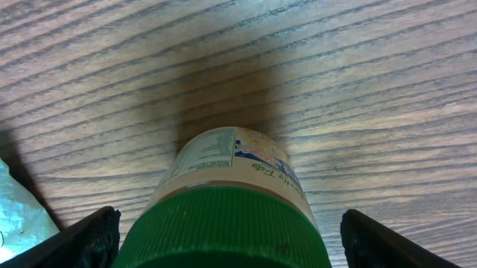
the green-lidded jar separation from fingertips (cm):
4
